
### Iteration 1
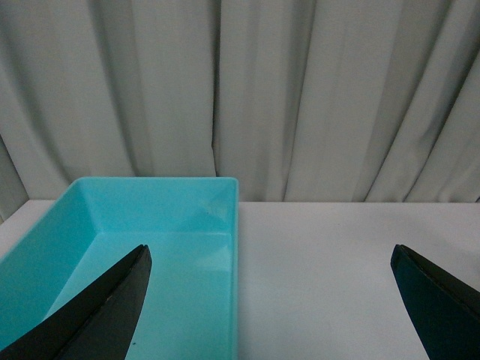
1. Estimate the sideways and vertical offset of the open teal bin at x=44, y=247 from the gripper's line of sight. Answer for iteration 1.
9.9 in to the left; 7.2 in down.

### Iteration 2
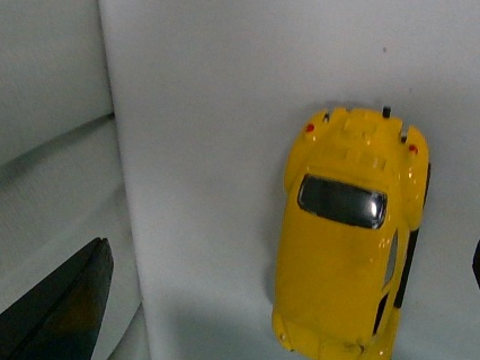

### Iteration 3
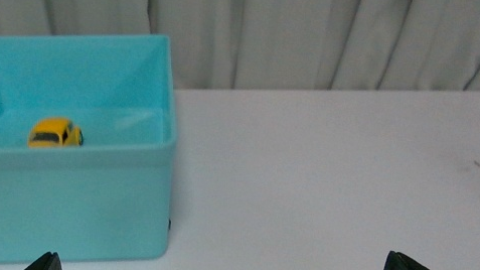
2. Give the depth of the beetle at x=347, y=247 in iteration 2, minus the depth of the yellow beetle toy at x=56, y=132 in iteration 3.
-12.5 in.
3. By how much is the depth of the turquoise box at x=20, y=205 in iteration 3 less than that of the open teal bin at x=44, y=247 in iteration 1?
3.3 in.
